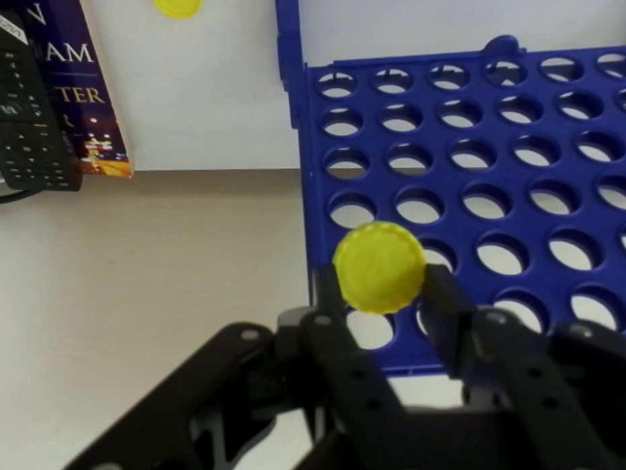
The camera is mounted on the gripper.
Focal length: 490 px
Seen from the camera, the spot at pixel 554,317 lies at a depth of 0.22 meters.
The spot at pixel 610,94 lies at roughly 0.30 meters from the camera.
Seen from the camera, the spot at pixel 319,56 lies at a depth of 0.37 meters.
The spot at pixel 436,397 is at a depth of 0.43 meters.
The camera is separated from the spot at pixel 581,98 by 0.30 meters.
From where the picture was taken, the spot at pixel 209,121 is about 0.41 meters away.
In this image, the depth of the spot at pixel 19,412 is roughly 0.38 meters.
